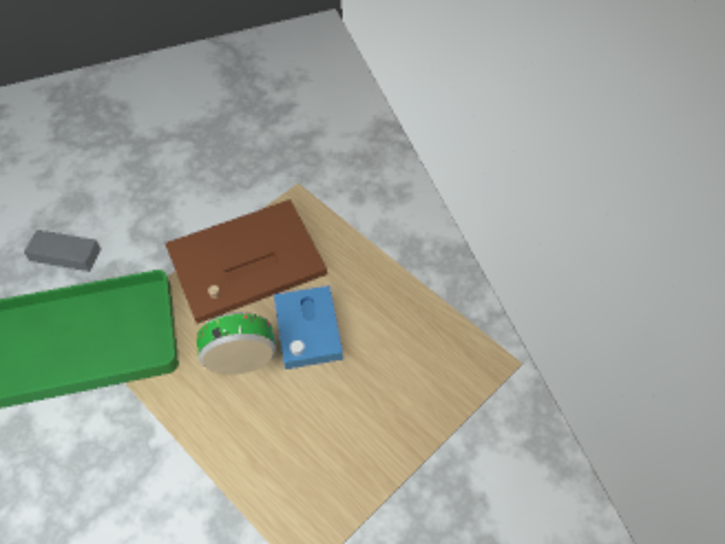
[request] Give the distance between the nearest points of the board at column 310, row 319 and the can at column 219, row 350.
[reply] Approximately 1.1 cm
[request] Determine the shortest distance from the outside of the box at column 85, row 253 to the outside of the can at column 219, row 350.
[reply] Approximately 20.3 cm
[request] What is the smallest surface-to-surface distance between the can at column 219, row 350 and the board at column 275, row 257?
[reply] Approximately 4.8 cm
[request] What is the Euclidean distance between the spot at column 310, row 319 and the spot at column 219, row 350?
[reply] Approximately 12.9 cm
